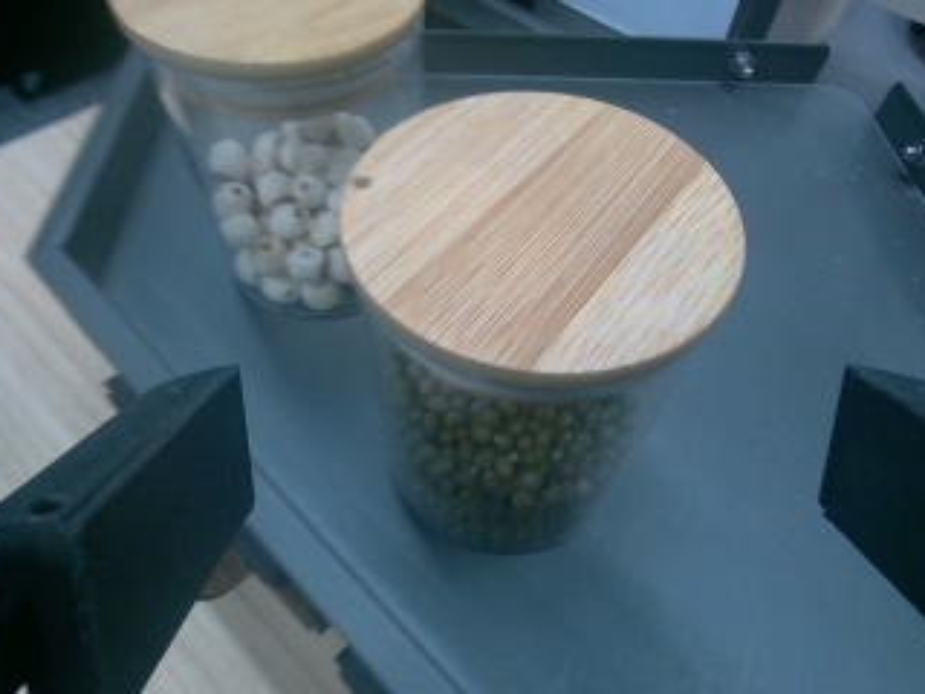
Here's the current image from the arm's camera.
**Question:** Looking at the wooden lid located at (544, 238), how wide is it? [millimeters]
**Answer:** approx. 63 millimeters

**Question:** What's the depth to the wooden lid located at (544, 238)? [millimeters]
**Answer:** approx. 97 millimeters

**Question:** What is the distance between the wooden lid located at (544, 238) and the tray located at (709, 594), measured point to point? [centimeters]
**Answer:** approx. 9.8 centimeters

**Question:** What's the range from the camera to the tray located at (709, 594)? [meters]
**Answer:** approx. 0.144 meters

